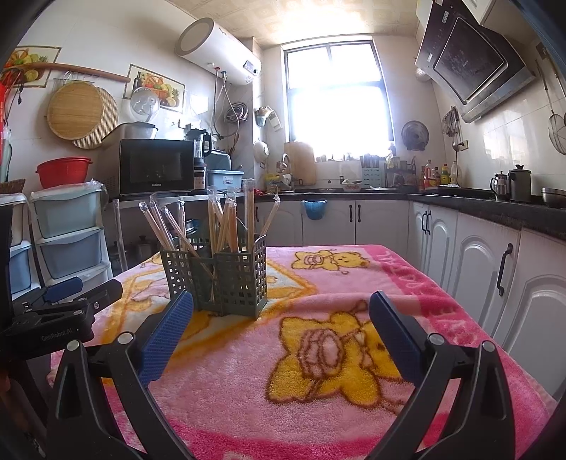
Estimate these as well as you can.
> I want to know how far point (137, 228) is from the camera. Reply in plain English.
It's about 116 cm away.
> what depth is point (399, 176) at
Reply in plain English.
174 cm from the camera.
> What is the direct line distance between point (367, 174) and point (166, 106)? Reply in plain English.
I get 187 cm.
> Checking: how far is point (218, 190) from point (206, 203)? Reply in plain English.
About 39 cm, straight-line.
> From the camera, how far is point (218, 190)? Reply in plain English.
150 cm from the camera.
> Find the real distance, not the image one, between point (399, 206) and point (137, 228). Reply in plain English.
Best guess: 180 cm.
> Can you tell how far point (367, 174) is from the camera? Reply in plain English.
Estimated at 193 cm.
